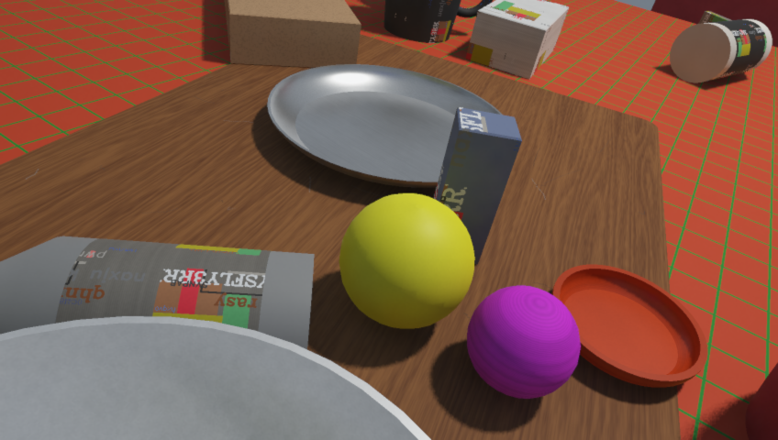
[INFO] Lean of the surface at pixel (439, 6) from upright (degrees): 5°
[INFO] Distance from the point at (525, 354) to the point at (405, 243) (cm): 5.8 cm
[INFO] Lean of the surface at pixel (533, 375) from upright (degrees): 14°
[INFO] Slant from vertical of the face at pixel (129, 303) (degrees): 59°
